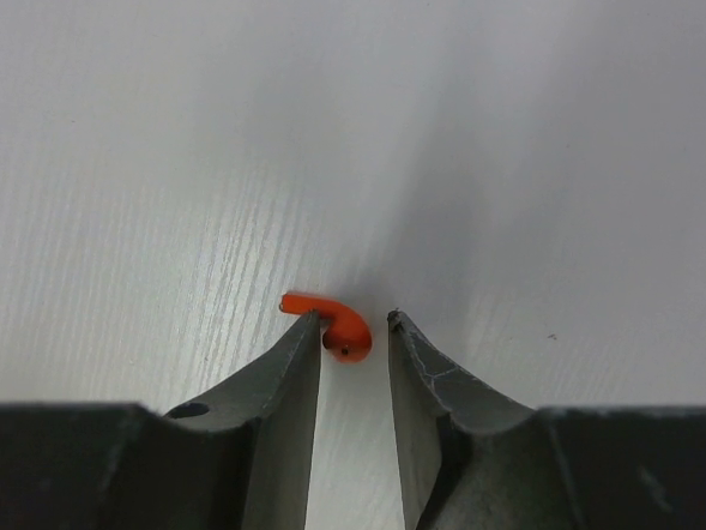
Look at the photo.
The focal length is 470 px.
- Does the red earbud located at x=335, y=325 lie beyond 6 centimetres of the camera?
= Yes
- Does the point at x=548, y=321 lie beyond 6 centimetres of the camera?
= Yes
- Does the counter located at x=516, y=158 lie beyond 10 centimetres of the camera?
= Yes
